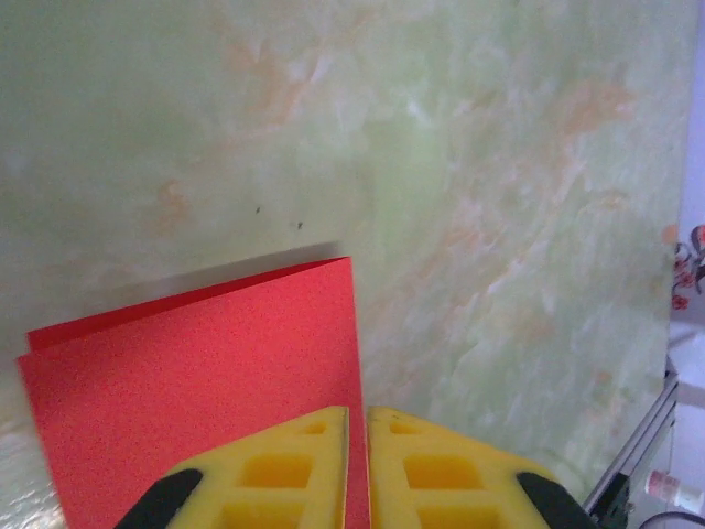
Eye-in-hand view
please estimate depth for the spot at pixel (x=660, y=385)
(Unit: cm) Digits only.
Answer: 53.2
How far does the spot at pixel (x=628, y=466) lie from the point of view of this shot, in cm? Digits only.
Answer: 46.9
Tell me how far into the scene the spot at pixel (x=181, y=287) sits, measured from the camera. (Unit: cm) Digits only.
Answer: 12.5
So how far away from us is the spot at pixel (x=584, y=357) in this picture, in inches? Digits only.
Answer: 13.6
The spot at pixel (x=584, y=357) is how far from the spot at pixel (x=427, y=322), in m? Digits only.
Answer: 0.214
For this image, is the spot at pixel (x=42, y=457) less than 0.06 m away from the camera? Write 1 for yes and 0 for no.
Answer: 0
